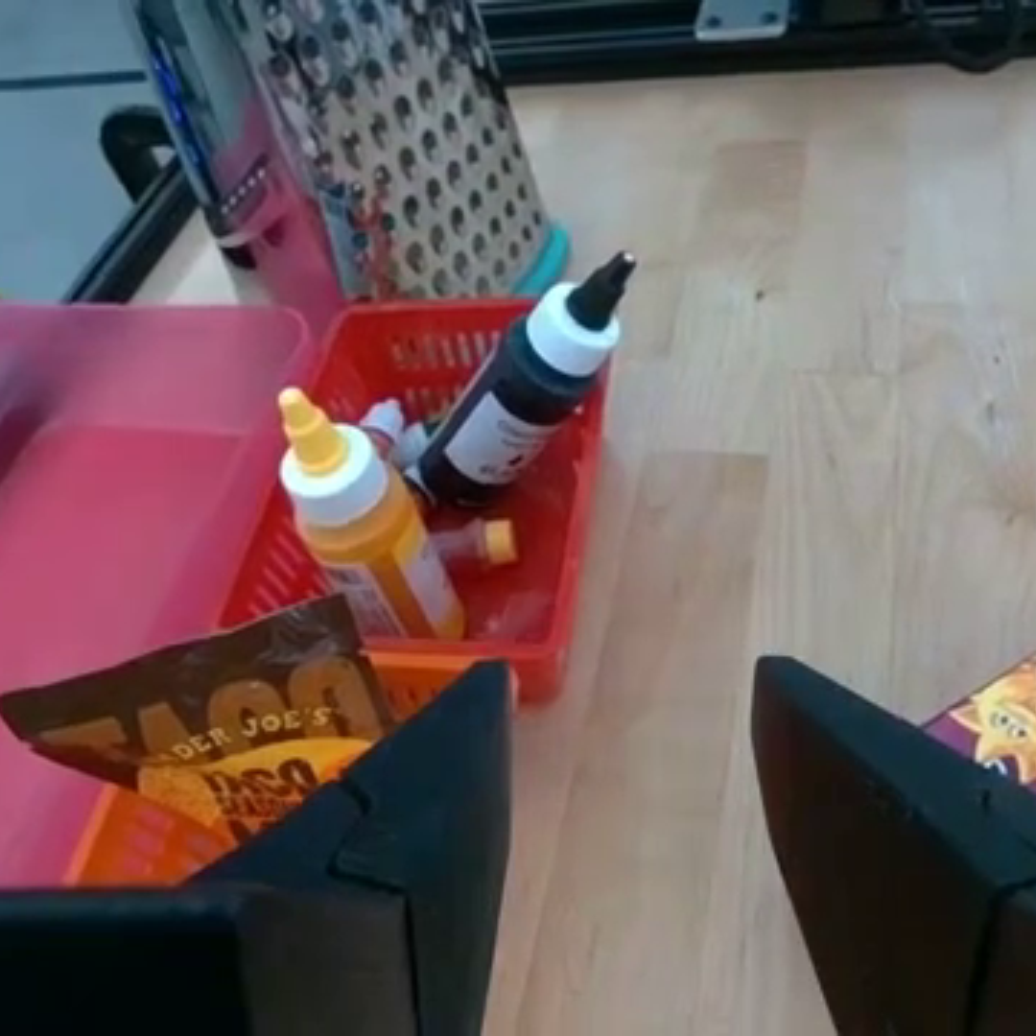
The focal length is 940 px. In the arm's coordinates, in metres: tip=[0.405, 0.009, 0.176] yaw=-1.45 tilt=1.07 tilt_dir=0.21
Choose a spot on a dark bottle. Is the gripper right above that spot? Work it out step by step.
Dark bottle: pixel (519, 404)
Going straight down, the gripper lands: below the picture
Gap right in the picture: about -0.034 m
Gap up in the picture: about 0.171 m
Picture right, in the arm's axes = (cos(yaw), sin(yaw)) = (cos(-1.45), sin(-1.45)) = (0.121, -0.993)
Picture up, in the arm's axes = (-sin(yaw), cos(yaw)) = (0.993, 0.121)
Move = gap right * picture right + gap up * picture up = -0.034 * (0.121, -0.993) + 0.171 * (0.993, 0.121) = (0.166, 0.054) m
New position = tip + move = (0.405, 0.009) + (0.166, 0.054) = (0.571, 0.063) m
Distance to move = sqrt(0.166^2 + 0.054^2) = 0.175 m
Lined up (within 0.02 m)? 0.175 >= 0.02, so no
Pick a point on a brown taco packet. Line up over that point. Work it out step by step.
Brown taco packet: pixel (197, 738)
Going straight down, the gripper lands: below the picture
Gap right in the picture: about -0.100 m
Gap up in the picture: about 0.043 m
Picture right, in the arm's axes = (cos(yaw), sin(yaw)) = (cos(-1.45), sin(-1.45)) = (0.121, -0.993)
Picture up, in the arm's axes = (-sin(yaw), cos(yaw)) = (0.993, 0.121)
Move = gap right * picture right + gap up * picture up = -0.100 * (0.121, -0.993) + 0.043 * (0.993, 0.121) = (0.031, 0.105) m
New position = tip + move = (0.405, 0.009) + (0.031, 0.105) = (0.436, 0.114) m
Distance to move = sqrt(0.031^2 + 0.105^2) = 0.109 m
Lined up to begin with (within 0.02 m)? 0.109 >= 0.02, so no
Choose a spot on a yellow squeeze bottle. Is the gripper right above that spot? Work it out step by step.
Yellow squeeze bottle: pixel (355, 525)
Going straight down, the gripper lands: below the picture
Gap right in the picture: about -0.078 m
Gap up in the picture: about 0.115 m
Picture right, in the arm's axes = (cos(yaw), sin(yaw)) = (cos(-1.45), sin(-1.45)) = (0.121, -0.993)
Picture up, in the arm's axes = (-sin(yaw), cos(yaw)) = (0.993, 0.121)
Move = gap right * picture right + gap up * picture up = -0.078 * (0.121, -0.993) + 0.115 * (0.993, 0.121) = (0.105, 0.091) m
New position = tip + move = (0.405, 0.009) + (0.105, 0.091) = (0.510, 0.100) m
Distance to move = sqrt(0.105^2 + 0.091^2) = 0.139 m
Lined up (within 0.02 m)? 0.139 >= 0.02, so no
